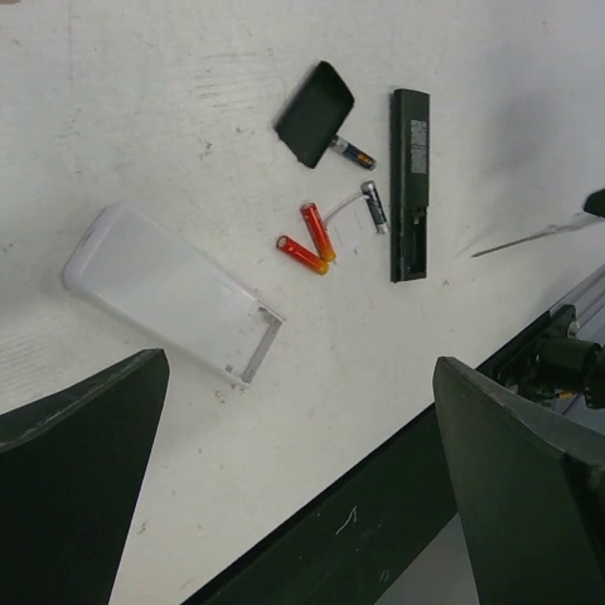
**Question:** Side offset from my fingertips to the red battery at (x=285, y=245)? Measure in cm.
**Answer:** left: 1.7 cm

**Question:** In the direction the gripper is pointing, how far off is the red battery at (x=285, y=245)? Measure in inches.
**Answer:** 6.2 in

